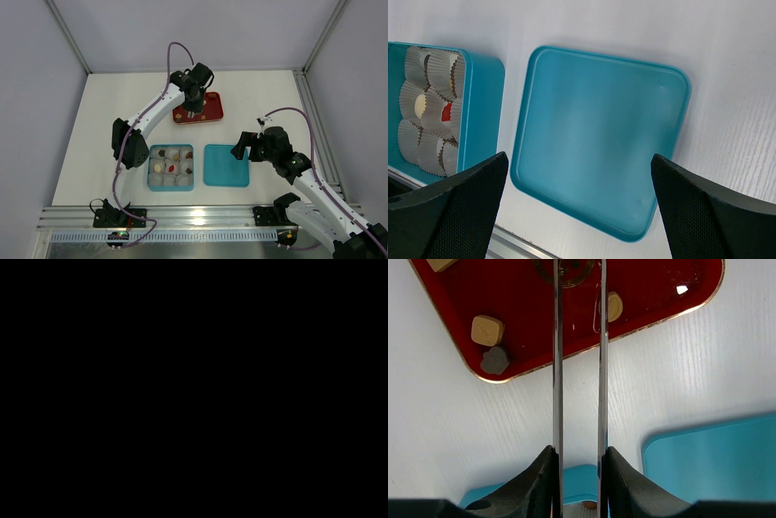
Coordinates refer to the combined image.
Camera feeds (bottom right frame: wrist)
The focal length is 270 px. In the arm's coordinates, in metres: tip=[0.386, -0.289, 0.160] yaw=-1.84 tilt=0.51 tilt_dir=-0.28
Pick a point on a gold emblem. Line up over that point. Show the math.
Gold emblem: at (565, 269)
Where the gripper would land: (580, 388)
Offset right in the image: about -0.013 m
Offset up in the image: about 0.108 m
Image right, in the arm's axes = (cos(yaw), sin(yaw)) = (cos(-1.84), sin(-1.84)) = (-0.266, -0.964)
Image up, in the arm's axes = (-sin(yaw), cos(yaw)) = (0.964, -0.266)
Move = offset right * image right + offset up * image up = -0.013 * (-0.266, -0.964) + 0.108 * (0.964, -0.266) = (0.108, -0.016) m
New position = tip + move = (0.386, -0.289) + (0.108, -0.016) = (0.494, -0.305) m
Length of the move = sqrt(0.108^2 + (-0.016)^2) = 0.109 m
Lined up already (within 0.02 m)? 0.109 >= 0.02, so no
